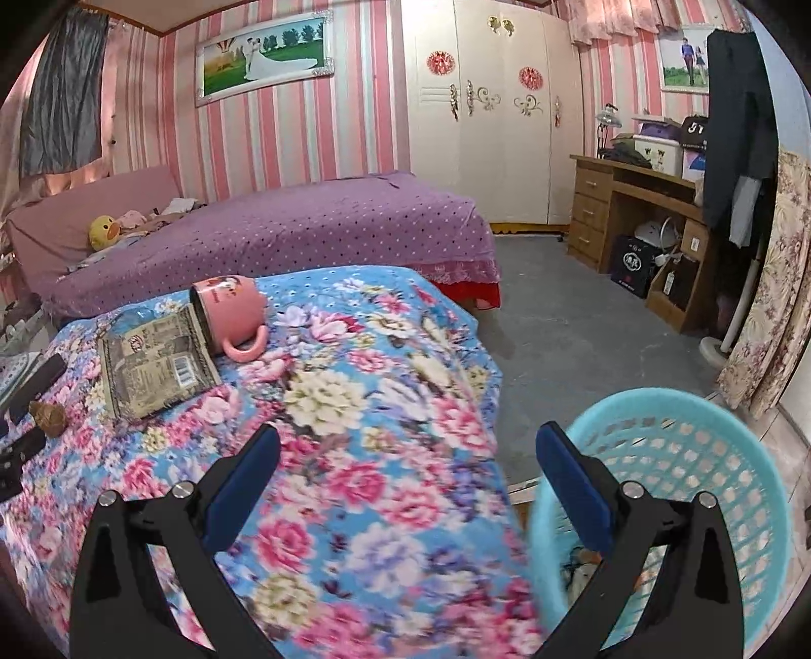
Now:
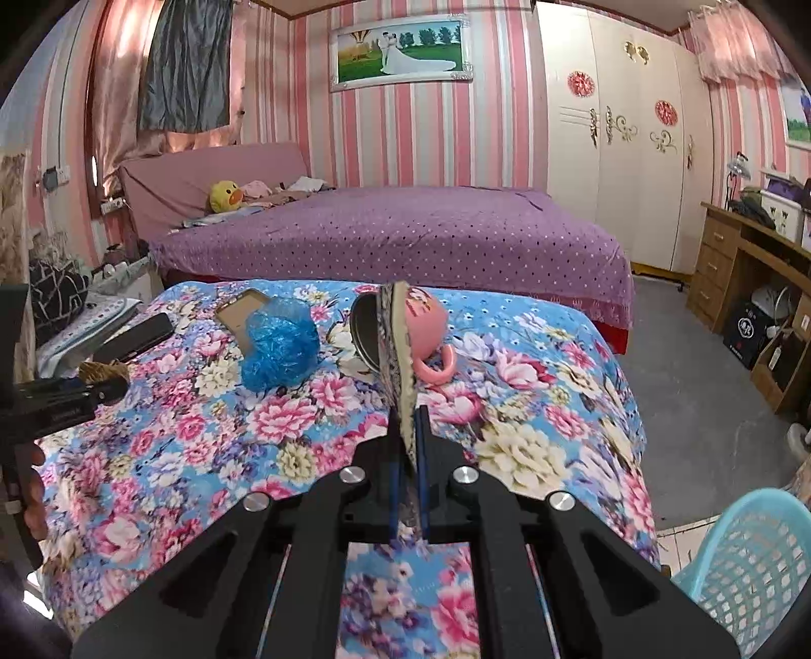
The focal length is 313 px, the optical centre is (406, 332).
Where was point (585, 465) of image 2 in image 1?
[384, 394]
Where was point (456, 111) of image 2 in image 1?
[318, 107]
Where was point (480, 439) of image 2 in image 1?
[288, 389]
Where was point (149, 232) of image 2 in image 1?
[39, 283]
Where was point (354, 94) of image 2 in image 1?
[218, 105]
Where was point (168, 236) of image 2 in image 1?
[56, 284]
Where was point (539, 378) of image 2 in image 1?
[347, 330]
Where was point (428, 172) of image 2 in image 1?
[294, 172]
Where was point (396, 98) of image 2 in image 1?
[259, 103]
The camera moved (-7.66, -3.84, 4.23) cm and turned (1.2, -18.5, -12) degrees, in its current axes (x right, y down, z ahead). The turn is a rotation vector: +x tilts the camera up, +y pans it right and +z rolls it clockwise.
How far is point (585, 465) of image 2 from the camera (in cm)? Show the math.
Match in image 1: (384, 394)
Lens distortion: too large to triangulate
Estimated depth ~ 17.5 cm
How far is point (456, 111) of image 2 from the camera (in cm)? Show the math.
Match in image 1: (318, 107)
Lens distortion: too large to triangulate
Estimated depth ~ 223.4 cm
